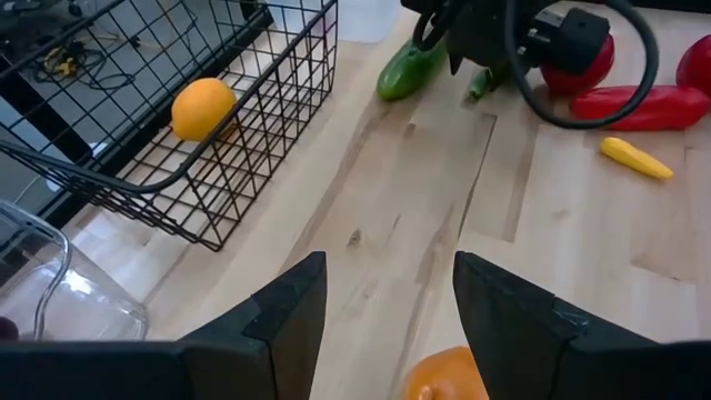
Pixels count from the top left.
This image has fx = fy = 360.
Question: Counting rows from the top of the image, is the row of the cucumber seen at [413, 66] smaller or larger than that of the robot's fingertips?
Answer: smaller

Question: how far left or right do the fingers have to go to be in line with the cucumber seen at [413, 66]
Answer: right by 5 centimeters

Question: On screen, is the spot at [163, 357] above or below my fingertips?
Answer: below

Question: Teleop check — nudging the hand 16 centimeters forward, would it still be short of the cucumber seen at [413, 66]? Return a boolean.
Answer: true

